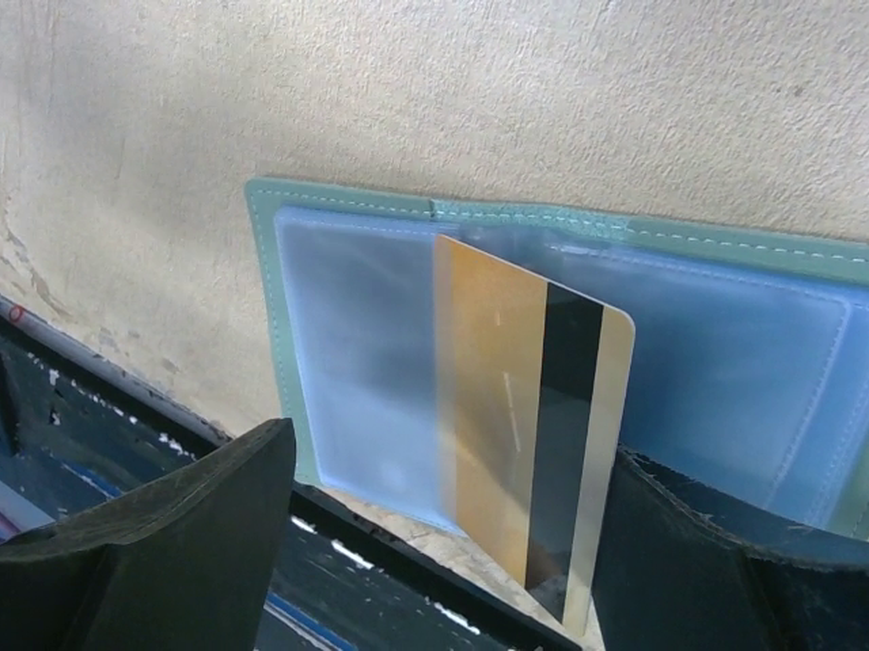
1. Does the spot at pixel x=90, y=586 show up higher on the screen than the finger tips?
No.
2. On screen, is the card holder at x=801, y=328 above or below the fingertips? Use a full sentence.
The card holder at x=801, y=328 appears above the fingertips in the picture.
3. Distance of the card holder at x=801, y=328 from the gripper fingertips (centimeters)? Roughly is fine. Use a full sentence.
The distance from the fingertips to the card holder at x=801, y=328 is 9 cm.
